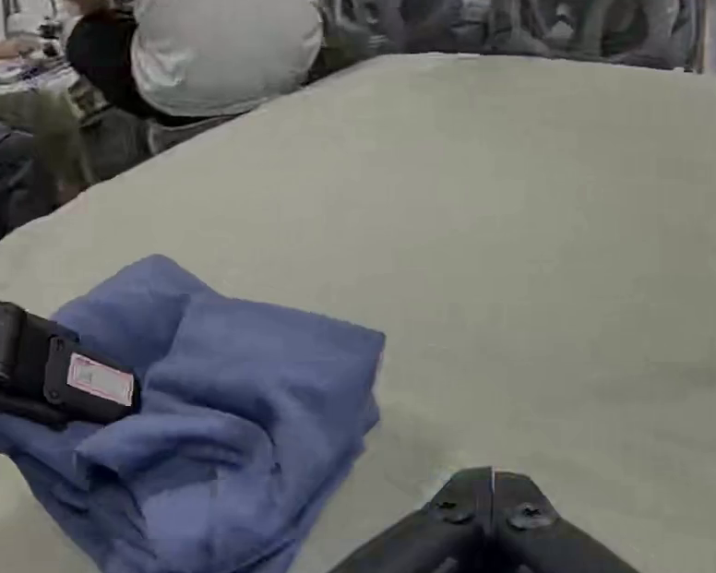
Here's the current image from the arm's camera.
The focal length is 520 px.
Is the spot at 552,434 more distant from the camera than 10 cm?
yes
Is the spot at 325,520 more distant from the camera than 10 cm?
yes
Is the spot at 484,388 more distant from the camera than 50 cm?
no
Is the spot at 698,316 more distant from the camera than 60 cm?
no
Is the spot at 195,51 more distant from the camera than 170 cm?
no
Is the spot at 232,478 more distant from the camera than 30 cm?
no
